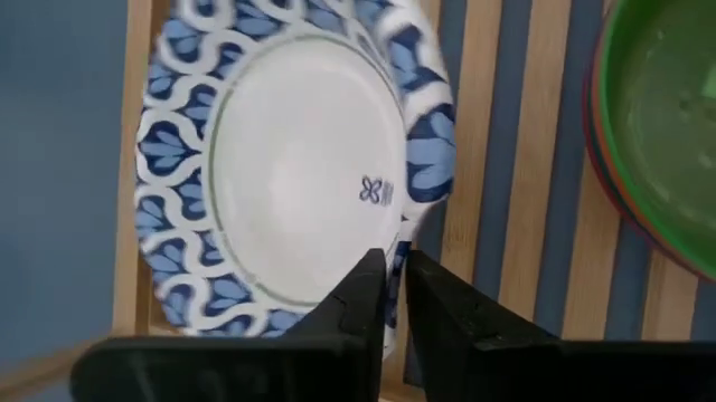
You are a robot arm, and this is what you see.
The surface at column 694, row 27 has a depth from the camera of 126 millimeters.
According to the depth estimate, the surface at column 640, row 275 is 140 millimeters from the camera.
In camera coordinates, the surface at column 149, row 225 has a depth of 146 millimeters.
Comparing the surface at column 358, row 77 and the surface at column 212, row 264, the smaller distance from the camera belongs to the surface at column 358, row 77.
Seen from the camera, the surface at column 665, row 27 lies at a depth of 127 millimeters.
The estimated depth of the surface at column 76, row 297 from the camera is 283 millimeters.
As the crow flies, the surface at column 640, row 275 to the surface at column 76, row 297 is 367 millimeters.
